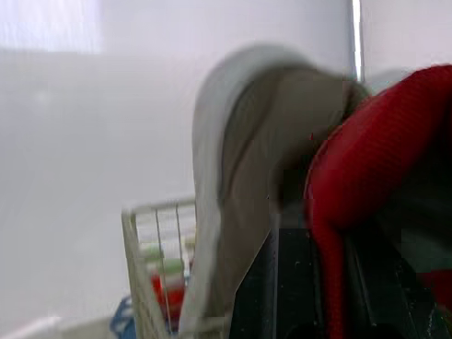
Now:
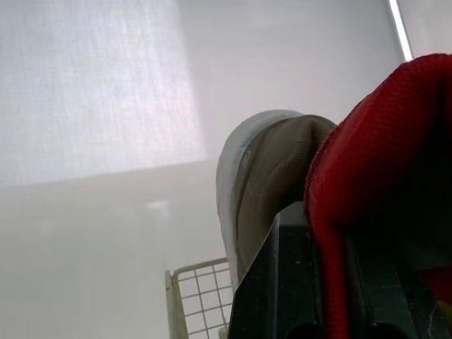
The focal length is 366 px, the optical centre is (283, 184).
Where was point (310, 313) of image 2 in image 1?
on the gripper
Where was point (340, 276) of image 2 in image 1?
on the gripper
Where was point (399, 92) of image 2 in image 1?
on the gripper
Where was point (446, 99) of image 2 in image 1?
on the gripper
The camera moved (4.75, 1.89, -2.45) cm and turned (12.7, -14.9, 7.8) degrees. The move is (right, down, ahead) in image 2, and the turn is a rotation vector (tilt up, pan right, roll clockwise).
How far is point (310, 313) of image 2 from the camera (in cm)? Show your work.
In image 1: it moves with the camera, so can't triangulate
Depth ~ 5.9 cm
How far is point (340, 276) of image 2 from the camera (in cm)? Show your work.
In image 1: it moves with the camera, so can't triangulate
Depth ~ 6.7 cm
